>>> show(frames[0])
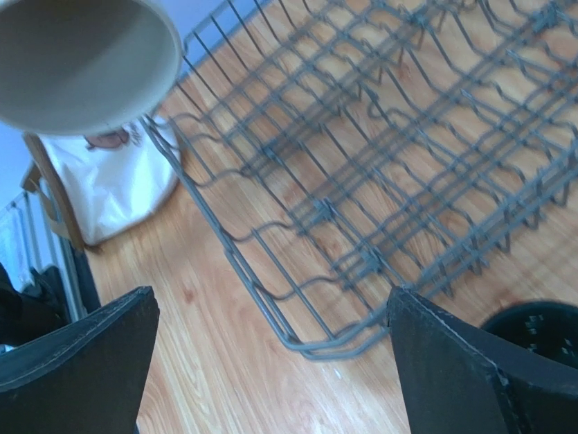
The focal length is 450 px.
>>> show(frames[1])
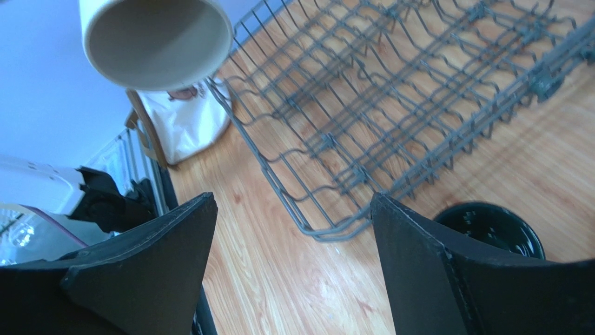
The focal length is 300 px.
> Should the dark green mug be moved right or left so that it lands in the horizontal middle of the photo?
Left.
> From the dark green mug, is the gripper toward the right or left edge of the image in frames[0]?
Left.
